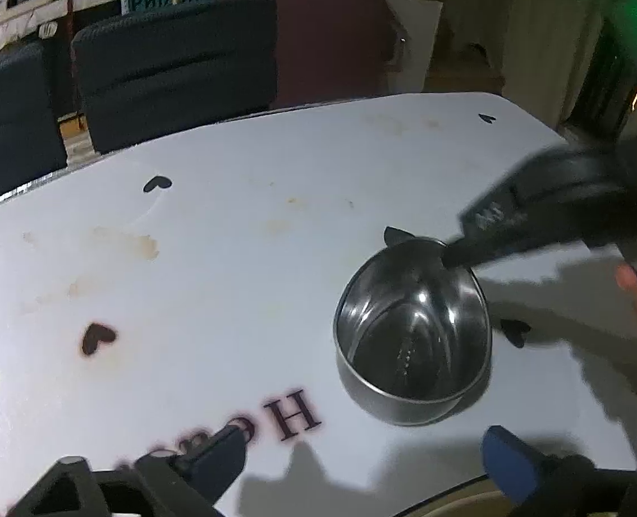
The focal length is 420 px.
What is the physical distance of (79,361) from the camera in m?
0.235

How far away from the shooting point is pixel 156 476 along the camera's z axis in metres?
0.081

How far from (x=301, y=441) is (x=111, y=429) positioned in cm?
11.1

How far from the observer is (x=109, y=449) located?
195mm

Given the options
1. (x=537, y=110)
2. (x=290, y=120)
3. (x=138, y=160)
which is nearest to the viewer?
(x=138, y=160)

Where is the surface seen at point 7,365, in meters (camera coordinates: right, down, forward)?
(-0.223, 0.061, 0.228)

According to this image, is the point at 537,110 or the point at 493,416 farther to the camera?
the point at 537,110

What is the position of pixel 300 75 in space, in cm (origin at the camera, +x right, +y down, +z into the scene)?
(-9.4, -79.8, 169.7)

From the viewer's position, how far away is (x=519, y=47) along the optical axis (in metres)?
2.245

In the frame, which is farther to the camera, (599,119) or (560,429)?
(599,119)

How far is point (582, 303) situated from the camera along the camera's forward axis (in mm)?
285

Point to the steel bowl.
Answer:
(414, 337)

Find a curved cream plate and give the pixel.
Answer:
(455, 508)

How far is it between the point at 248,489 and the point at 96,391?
0.113 m

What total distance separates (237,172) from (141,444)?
0.257m

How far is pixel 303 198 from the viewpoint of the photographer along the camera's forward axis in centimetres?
35.5

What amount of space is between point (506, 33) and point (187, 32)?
96.12 inches

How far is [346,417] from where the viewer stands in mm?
217

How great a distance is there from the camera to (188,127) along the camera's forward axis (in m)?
0.771
